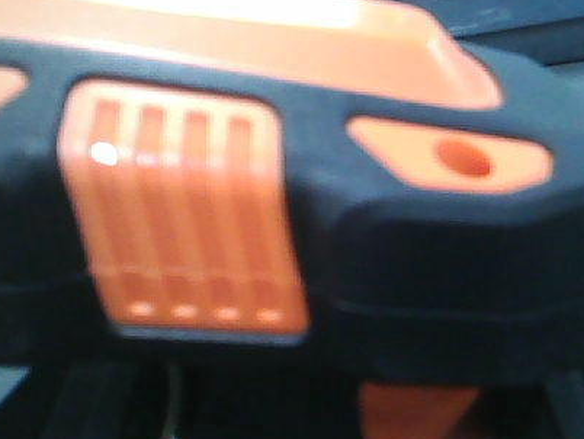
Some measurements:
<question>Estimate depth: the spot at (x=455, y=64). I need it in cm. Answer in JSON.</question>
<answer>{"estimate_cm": 8.0}</answer>
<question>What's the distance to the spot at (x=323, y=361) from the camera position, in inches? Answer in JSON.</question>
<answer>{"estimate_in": 2.7}</answer>
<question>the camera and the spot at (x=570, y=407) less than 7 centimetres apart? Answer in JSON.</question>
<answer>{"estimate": false}</answer>
